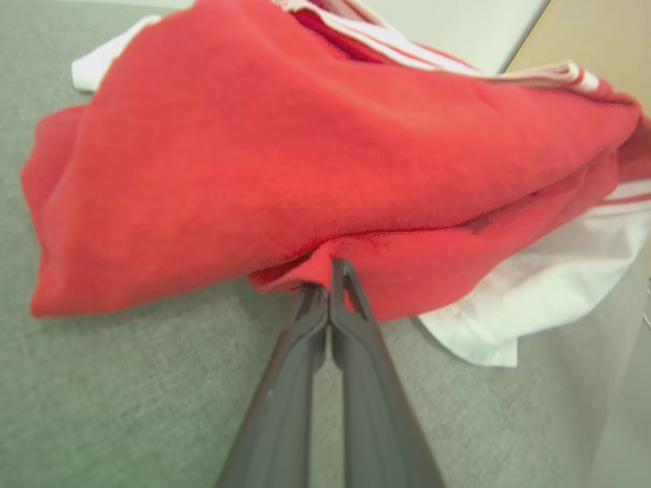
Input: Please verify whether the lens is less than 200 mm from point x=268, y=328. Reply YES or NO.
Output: YES
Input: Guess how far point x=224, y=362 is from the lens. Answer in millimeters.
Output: 106 mm.
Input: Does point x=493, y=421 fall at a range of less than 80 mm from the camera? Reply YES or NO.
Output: NO
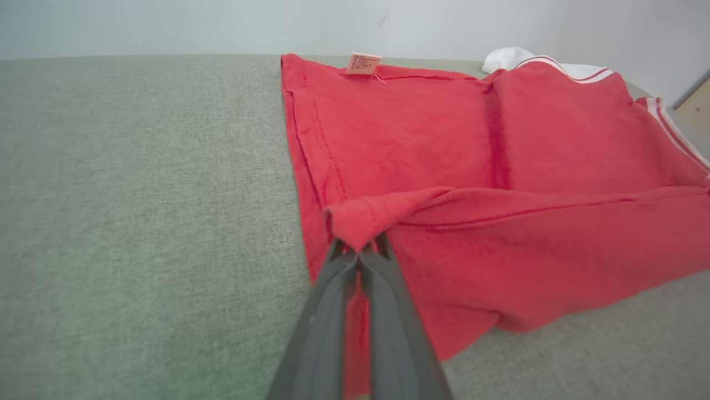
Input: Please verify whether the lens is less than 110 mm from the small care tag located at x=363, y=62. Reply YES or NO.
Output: NO
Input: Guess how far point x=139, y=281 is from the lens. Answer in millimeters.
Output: 110 mm.
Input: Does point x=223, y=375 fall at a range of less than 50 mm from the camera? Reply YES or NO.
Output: NO
